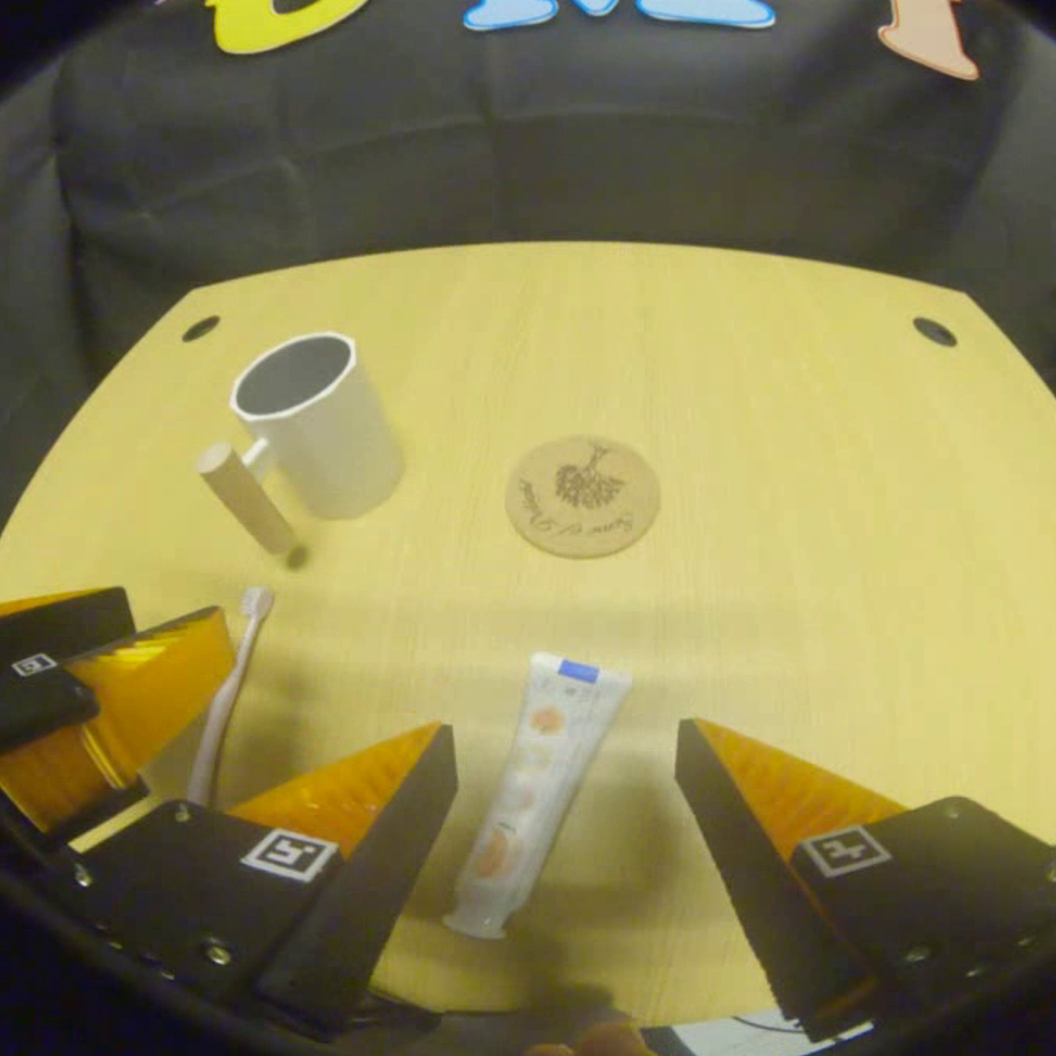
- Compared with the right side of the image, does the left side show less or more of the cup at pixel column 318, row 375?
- more
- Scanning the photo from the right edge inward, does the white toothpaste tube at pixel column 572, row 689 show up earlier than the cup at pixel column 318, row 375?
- yes
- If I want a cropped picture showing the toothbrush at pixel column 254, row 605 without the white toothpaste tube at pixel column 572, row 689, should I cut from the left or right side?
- right
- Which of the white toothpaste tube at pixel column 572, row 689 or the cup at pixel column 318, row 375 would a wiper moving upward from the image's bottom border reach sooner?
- the white toothpaste tube
